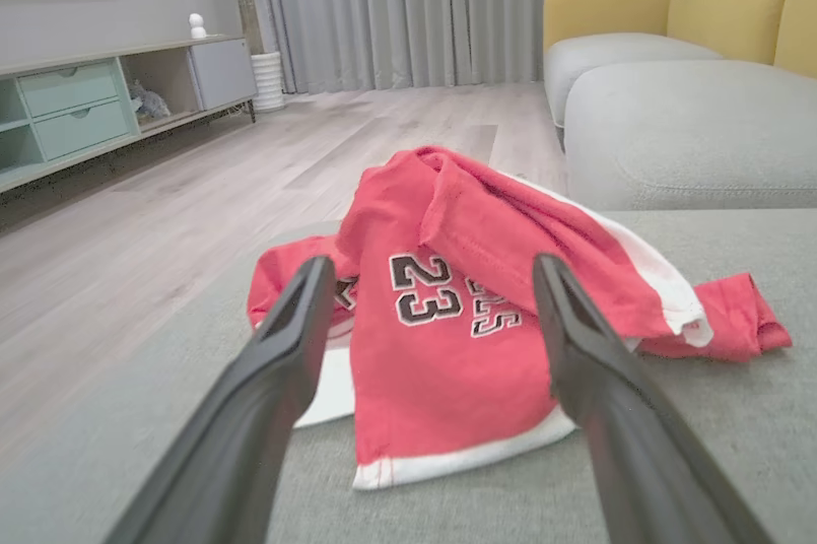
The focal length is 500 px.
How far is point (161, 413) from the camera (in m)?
0.28
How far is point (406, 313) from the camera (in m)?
0.23
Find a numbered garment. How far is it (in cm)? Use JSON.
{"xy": [436, 358], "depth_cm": 22.5}
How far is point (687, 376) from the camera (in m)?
0.25
